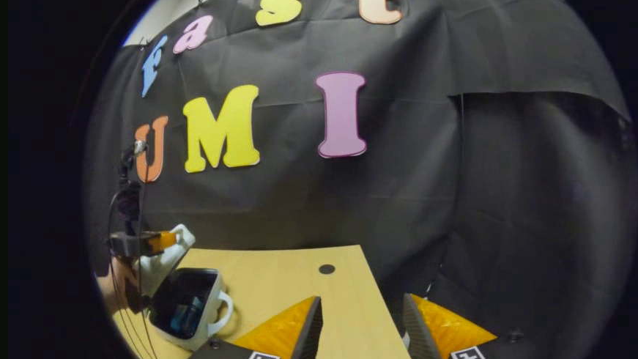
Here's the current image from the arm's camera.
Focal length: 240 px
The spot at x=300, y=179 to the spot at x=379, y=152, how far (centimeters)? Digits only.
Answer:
29.1
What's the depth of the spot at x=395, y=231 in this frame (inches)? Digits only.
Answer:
34.6
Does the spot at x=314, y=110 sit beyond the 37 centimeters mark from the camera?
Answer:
yes
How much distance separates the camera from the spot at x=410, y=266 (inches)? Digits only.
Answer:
36.1
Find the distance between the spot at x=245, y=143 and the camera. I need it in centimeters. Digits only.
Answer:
81.1
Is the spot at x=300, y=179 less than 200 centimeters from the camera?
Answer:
yes
